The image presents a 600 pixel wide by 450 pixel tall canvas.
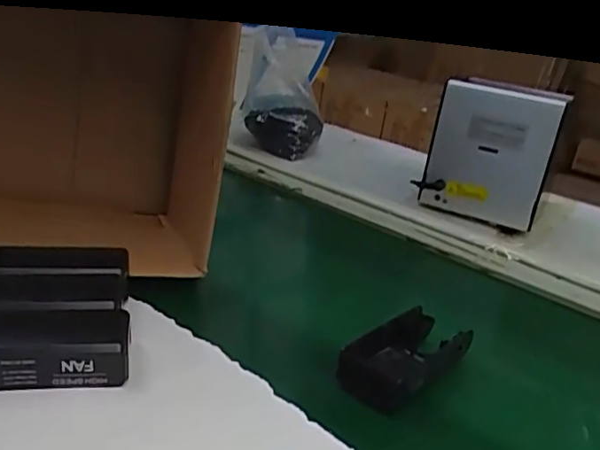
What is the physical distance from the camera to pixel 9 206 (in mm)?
573

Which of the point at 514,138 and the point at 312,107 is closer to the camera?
the point at 514,138

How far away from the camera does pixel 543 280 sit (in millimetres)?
558

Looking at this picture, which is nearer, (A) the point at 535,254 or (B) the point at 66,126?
(B) the point at 66,126

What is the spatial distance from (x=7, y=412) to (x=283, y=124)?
22.90 inches

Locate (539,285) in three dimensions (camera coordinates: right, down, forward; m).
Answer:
(0.213, 0.054, 0.549)

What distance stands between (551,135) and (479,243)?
12.4cm

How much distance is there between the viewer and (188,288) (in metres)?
1.096

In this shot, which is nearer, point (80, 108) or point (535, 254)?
point (80, 108)

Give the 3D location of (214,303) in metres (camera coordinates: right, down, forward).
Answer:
(-0.160, 0.146, 1.124)

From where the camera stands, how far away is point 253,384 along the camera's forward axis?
0.335 metres

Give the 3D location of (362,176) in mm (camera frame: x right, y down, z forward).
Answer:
(96, -74, 936)

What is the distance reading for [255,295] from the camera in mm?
1095

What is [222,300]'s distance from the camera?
1125mm

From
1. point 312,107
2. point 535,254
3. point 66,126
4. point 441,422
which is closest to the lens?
point 441,422

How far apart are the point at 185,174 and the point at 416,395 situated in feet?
0.741

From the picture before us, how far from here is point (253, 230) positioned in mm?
978

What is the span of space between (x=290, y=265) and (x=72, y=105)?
690mm

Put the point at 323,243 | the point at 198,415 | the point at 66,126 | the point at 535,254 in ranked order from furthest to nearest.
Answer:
the point at 323,243
the point at 535,254
the point at 66,126
the point at 198,415

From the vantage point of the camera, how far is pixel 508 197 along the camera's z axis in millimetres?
635

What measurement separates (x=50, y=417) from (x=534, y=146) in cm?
49.6

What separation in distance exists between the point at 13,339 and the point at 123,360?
0.065 meters

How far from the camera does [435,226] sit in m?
0.643
